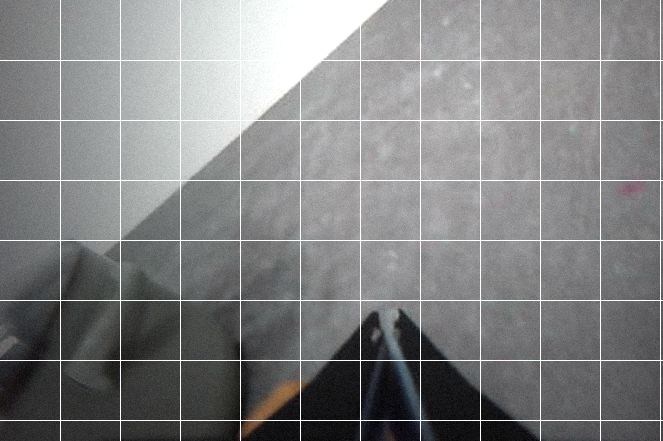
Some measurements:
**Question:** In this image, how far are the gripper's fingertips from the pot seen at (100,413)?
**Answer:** 24.4 cm

